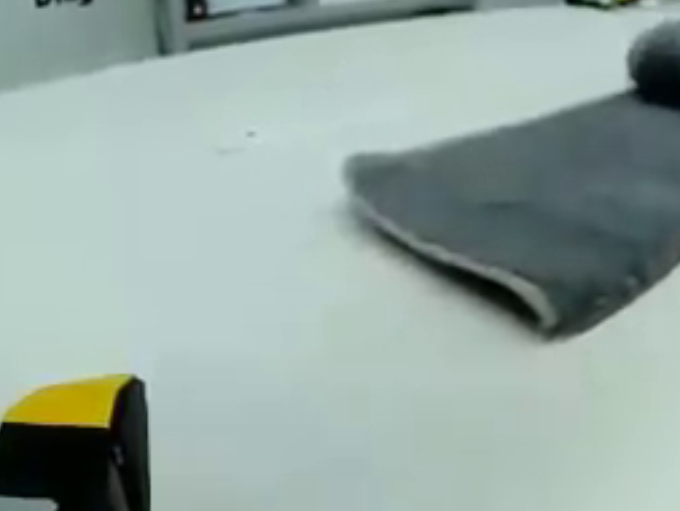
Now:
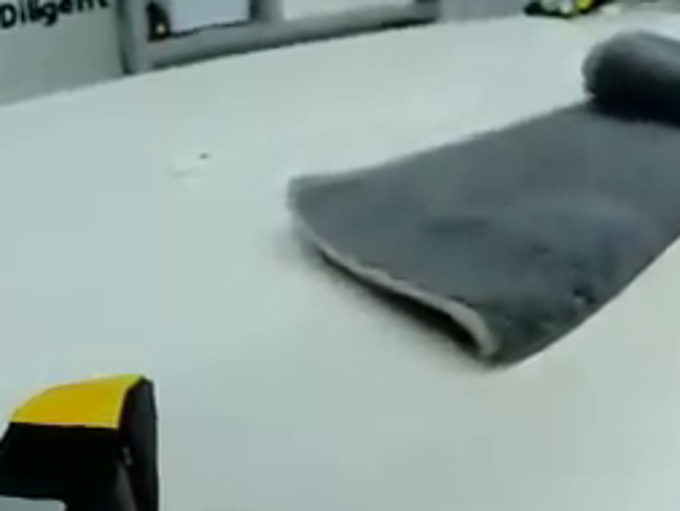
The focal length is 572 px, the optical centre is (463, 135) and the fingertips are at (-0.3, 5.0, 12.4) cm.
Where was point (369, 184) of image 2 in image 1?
[424, 163]
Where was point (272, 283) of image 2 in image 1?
[326, 260]
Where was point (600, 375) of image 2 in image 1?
[643, 356]
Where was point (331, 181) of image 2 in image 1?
[387, 160]
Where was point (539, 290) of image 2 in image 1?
[595, 268]
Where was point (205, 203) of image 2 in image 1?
[253, 180]
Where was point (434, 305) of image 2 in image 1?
[494, 279]
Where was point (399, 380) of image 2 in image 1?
[458, 352]
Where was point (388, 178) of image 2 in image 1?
[442, 159]
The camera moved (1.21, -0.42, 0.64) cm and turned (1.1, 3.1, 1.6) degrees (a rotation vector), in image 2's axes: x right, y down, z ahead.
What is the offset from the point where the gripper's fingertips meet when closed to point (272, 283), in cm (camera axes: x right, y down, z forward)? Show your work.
In image 1: (326, 260)
Lens distortion: too large to triangulate
Depth ≈ 24.2 cm
Right of the camera ≈ -8.6 cm
Down from the camera ≈ 6.7 cm
Offset = (right, down, depth) − fingertips = (-8.6, 6.7, 24.2) − (-0.3, 5.0, 12.4) = (-8.3, 1.7, 11.8) cm
Is that point where the fingertips would close? no
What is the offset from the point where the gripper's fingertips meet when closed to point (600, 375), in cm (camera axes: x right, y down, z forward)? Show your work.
In image 1: (643, 356)
Lens distortion: too large to triangulate
Depth ≈ 17.6 cm
Right of the camera ≈ 4.6 cm
Down from the camera ≈ 8.0 cm
Offset = (right, down, depth) − fingertips = (4.6, 8.0, 17.6) − (-0.3, 5.0, 12.4) = (4.9, 3.0, 5.2) cm
Is that point where the fingertips would close? no
